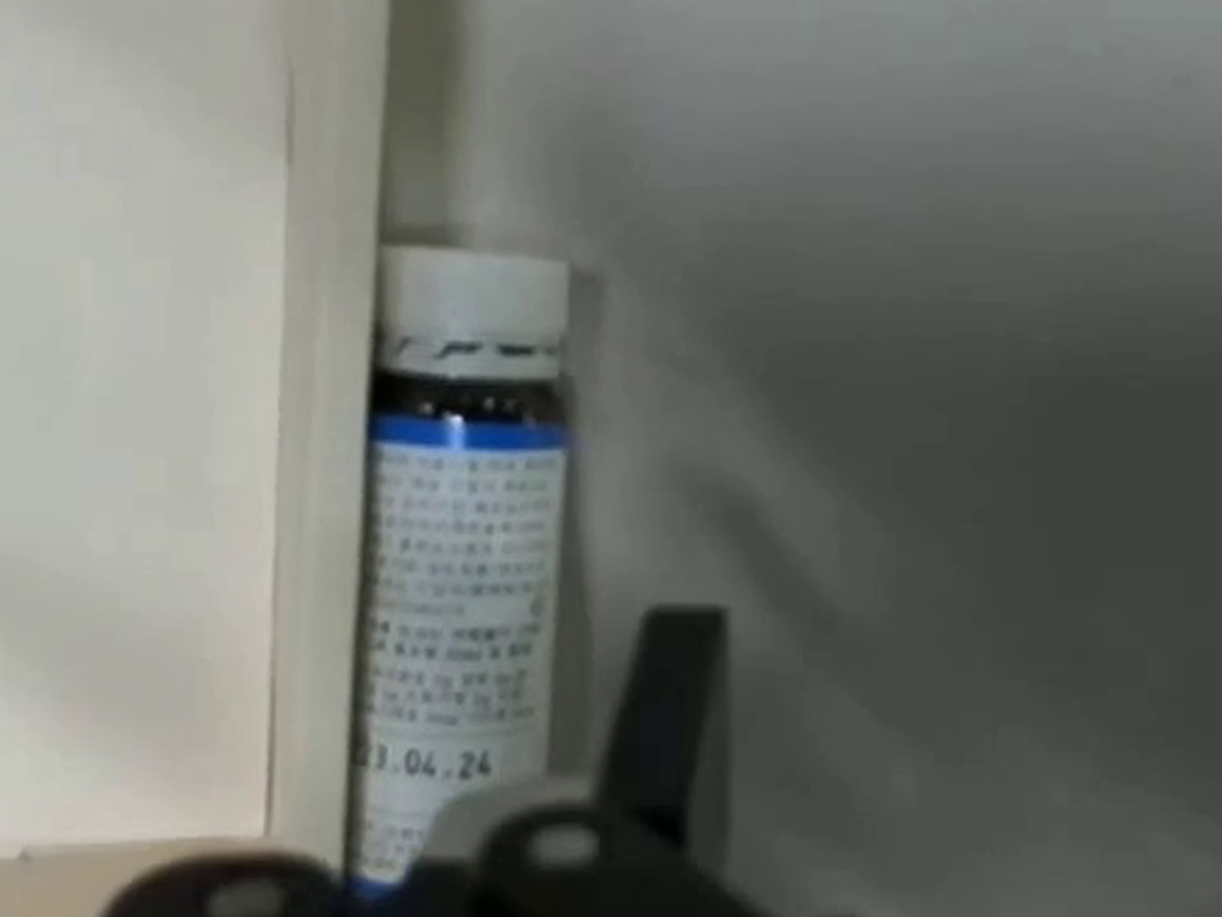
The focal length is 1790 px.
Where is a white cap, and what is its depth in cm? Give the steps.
Position in the image: (474, 310)
Edge pixels: (379, 310), (567, 323)
Apparent span = √((567 − 379)² + (323 − 310)²) = 188 px
True span ≈ 2.1 cm
Distance from the camera = focal length × true span / apparent span = 1790 × 2.1 / 188 = 20.0 cm
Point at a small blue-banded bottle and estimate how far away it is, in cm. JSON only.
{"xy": [457, 596], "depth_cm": 20.6}
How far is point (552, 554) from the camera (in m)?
0.213
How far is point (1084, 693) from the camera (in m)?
0.262
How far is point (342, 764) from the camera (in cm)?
20.8
